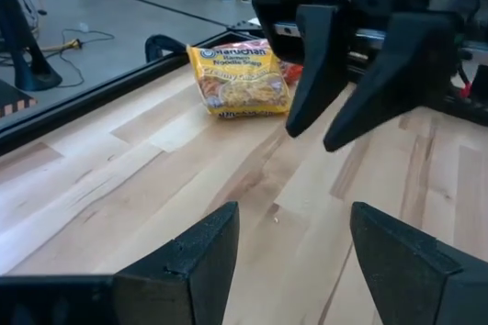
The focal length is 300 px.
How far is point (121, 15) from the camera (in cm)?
311.2
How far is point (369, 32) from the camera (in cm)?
18.5
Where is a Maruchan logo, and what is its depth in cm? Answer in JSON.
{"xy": [208, 53], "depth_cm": 41.2}
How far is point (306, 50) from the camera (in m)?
0.183
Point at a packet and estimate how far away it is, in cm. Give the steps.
Position in the image: (241, 81)
Opposite edges: (197, 81), (284, 81)
Size in the image = 284 - 197 = 87 px
True size ~ 12.3 cm
Distance = focal length * true size / size in the image = 300 * 12.3 / 87 = 42.4 cm
